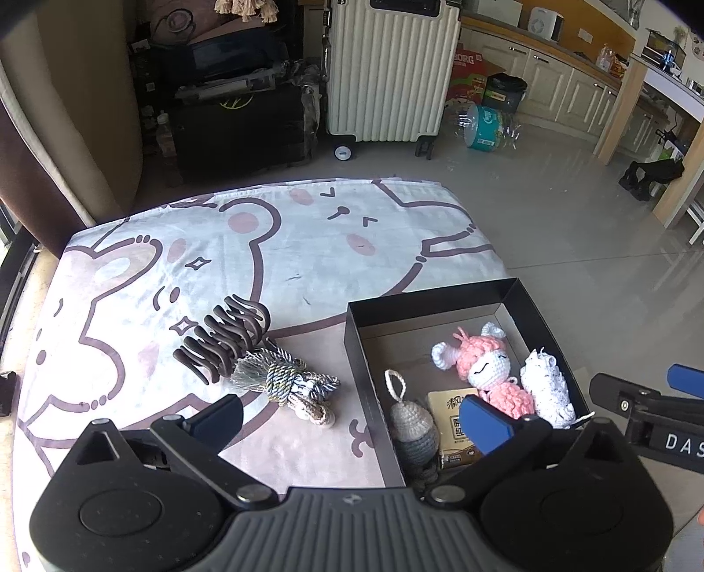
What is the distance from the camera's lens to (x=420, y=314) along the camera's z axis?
339 mm

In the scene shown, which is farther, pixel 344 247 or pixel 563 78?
pixel 563 78

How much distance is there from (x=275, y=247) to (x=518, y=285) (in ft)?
1.014

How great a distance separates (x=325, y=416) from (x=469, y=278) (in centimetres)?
26.5

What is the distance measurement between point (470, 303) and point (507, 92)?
47.49 inches

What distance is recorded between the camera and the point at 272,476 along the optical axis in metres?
0.266

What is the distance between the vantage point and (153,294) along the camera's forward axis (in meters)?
0.369

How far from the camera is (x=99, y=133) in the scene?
16.27 inches

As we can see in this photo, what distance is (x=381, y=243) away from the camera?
44.2 centimetres

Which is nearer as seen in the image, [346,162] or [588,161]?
[346,162]

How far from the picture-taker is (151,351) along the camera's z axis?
322 millimetres

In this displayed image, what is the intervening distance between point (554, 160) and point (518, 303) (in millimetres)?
1261

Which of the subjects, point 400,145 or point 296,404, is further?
point 400,145

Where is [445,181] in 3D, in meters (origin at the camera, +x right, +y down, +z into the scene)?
(0.274, -0.409, 0.868)

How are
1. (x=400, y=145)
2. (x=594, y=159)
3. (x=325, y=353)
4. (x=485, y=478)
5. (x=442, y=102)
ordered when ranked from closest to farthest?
1. (x=485, y=478)
2. (x=325, y=353)
3. (x=442, y=102)
4. (x=400, y=145)
5. (x=594, y=159)

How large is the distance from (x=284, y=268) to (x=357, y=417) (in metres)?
0.208

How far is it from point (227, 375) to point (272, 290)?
0.428 ft

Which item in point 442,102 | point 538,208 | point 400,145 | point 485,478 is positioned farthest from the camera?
point 400,145

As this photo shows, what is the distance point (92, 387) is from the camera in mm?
292

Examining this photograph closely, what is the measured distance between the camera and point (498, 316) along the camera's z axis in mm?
376

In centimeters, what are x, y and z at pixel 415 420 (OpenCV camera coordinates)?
(5.1, 7.8, 24.9)

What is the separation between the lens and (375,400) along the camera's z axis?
247 millimetres

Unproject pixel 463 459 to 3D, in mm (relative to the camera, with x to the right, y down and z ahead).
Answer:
(99, 121, 260)
